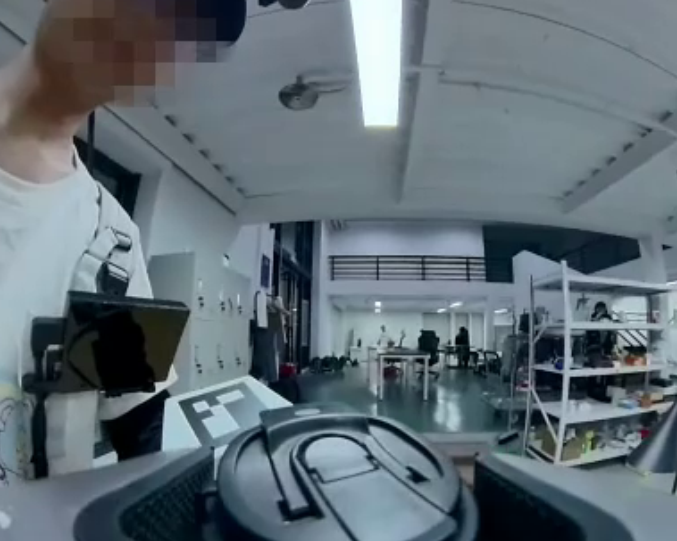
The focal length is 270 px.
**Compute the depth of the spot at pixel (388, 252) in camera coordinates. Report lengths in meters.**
6.38

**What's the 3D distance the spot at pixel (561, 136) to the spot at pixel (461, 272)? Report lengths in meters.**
4.73

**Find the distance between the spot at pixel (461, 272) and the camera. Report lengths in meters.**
6.14

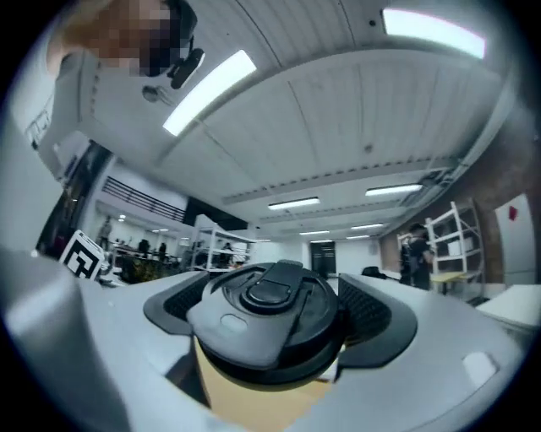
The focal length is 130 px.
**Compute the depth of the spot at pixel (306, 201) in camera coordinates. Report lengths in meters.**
2.55

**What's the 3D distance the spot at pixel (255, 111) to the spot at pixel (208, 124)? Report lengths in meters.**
0.56

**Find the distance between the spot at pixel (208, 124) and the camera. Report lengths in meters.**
1.20

